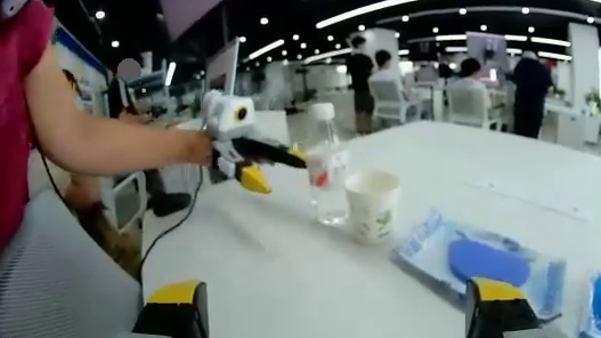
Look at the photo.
<question>How long do you think the white paper cup is?</question>
<answer>9.8cm</answer>
<question>To pick up the white paper cup, how wide is it across?</question>
<answer>5.8cm</answer>
<question>Estimate the distance between the camera and the white paper cup.</question>
<answer>28.9cm</answer>
